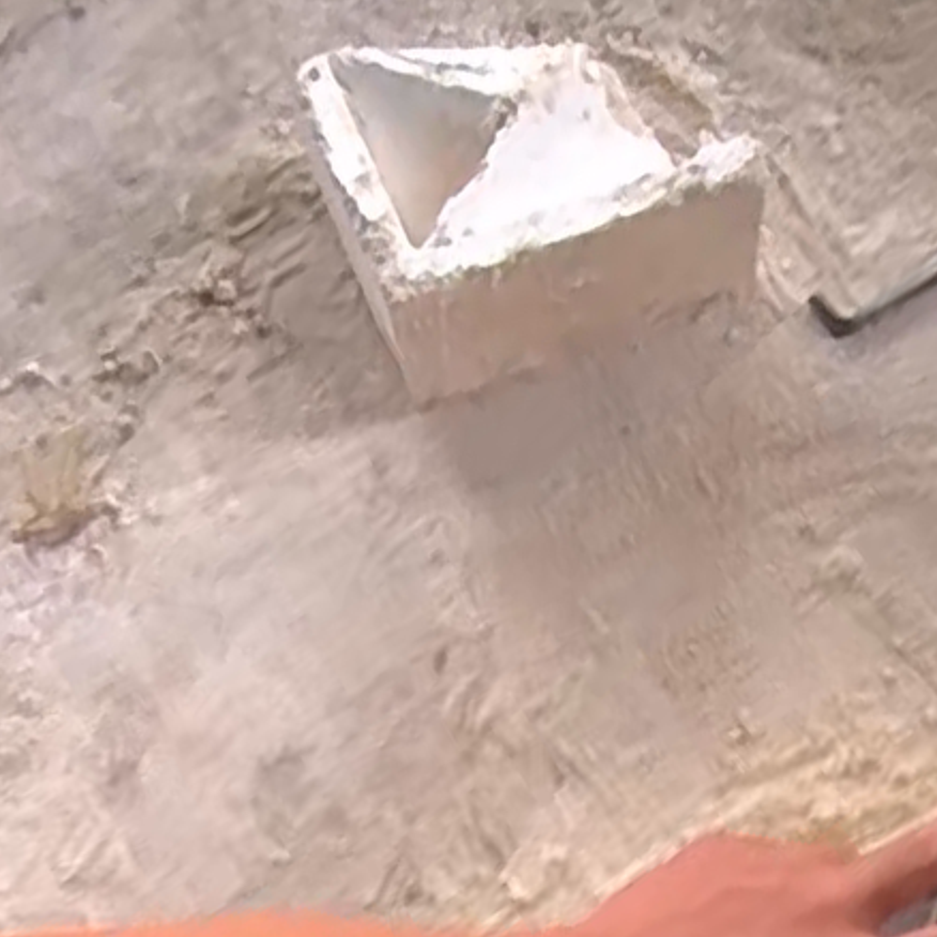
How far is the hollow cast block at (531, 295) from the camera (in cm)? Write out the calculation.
Endpoints: (321, 193), (764, 193)
Actual size ≈ 23.5 cm
Apparent size = 764 - 321 = 443 px
Focal length ≈ 1330 px
Distance = focal length × actual size / apparent size = 1330 × 23.5 / 443 = 70.6 cm
